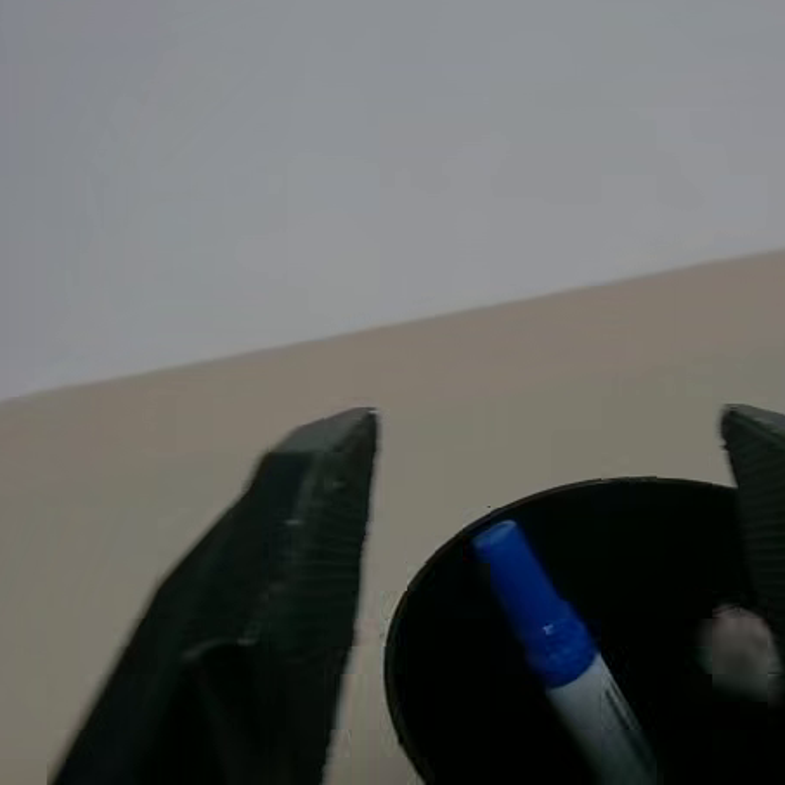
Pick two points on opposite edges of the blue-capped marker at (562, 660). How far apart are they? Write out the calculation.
Physical span ≈ 1.4 cm
Edge pixels: (537, 675), (593, 643)
Span in pixels = sqrt((593 - 537)^2 + (675 - 643)^2) = 64 px
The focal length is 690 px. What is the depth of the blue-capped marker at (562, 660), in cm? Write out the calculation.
Distance = focal length * physical span / span in pixels = 690 * 1.4 / 64 = 15.1 cm
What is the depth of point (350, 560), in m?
0.09
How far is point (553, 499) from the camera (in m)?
0.17
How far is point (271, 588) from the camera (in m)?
0.06
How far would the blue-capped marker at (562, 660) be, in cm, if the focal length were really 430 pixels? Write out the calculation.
Distance = focal length * physical span / span in pixels = 430 * 1.4 / 64 = 9.4 cm
